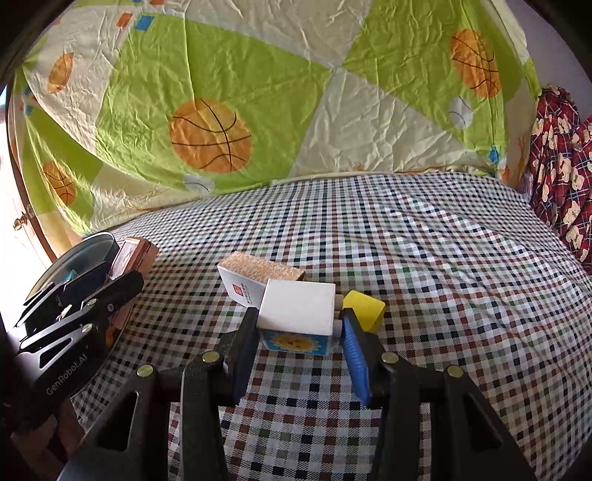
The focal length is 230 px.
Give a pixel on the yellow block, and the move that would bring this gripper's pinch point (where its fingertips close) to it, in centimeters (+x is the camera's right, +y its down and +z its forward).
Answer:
[365,305], offset (4.6, 0.0, 2.5)

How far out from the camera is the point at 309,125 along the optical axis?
0.346 m

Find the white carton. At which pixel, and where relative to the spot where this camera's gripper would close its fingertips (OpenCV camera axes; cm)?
[255,274], offset (-3.4, -2.2, 4.4)

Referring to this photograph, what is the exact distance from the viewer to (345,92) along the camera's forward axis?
0.305 meters

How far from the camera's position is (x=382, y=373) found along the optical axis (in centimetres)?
6.8

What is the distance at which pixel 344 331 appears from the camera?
103 millimetres

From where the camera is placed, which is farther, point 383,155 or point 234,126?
point 383,155

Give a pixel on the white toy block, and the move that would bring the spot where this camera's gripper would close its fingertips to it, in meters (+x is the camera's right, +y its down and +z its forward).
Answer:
(298, 307), offset (-0.001, -0.010, -0.017)

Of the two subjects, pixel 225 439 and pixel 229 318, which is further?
pixel 229 318

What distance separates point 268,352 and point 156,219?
42.2 cm

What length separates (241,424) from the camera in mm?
115

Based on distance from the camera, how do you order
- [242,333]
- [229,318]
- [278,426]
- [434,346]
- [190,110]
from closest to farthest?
[242,333] < [278,426] < [434,346] < [229,318] < [190,110]

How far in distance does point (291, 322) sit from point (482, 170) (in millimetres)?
511

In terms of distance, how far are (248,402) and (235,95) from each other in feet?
1.363

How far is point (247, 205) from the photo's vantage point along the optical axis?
378 millimetres

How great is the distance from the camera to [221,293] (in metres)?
0.220

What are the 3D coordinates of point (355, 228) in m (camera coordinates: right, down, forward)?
(0.070, -0.033, 0.277)

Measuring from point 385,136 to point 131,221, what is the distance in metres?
0.606

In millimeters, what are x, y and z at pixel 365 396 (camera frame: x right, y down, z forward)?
(22, 47, 63)

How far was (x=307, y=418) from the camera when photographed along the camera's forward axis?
4.57 inches
